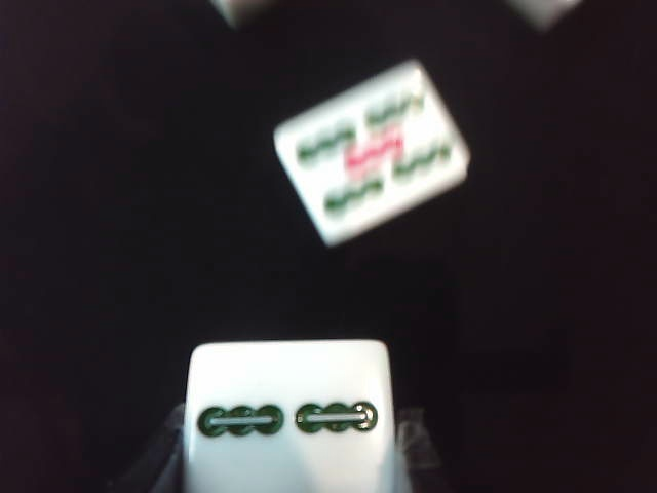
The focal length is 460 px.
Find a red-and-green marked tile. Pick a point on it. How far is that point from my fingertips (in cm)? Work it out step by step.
Where the fingertips would meet: at (291, 434), depth ≈ 9.5 cm
Red-and-green marked tile: at (372, 153), depth ≈ 12.6 cm
Forward = object depth − fingertip depth = 12.6 − 9.5 = 3.1 cm
Right of the fingertips ≈ 1.9 cm
Down from the fingertips ≈ -6.3 cm
Straight-line distance = √(forward² + right² + down²) = √(3.1² + 1.9² + (-6.3)²) = 7.3 cm
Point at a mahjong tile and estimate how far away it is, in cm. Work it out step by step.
Location: (287, 411)
Edge pixels: (184, 416), (393, 416)
Apparent span = 393 − 184 = 209 px
Actual span ≈ 4.2 cm
Distance = focal length × actual span ÷ apparent span = 460 × 4.2 ÷ 209 = 9.2 cm
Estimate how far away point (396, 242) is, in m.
0.15
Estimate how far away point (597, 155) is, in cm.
14.9
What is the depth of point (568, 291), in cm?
14.7
